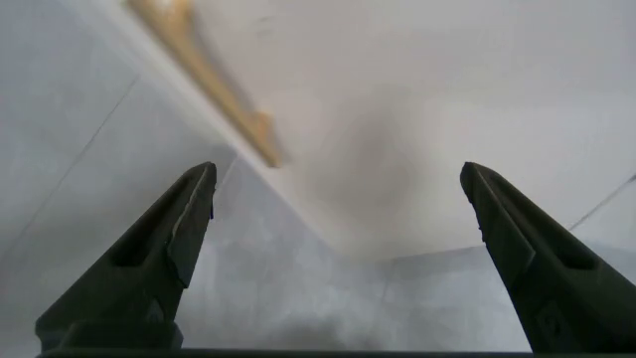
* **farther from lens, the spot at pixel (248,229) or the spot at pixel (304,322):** spot at pixel (248,229)
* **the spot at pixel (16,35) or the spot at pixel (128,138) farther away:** spot at pixel (128,138)
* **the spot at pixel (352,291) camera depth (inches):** 30.1
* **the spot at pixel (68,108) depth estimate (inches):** 24.4
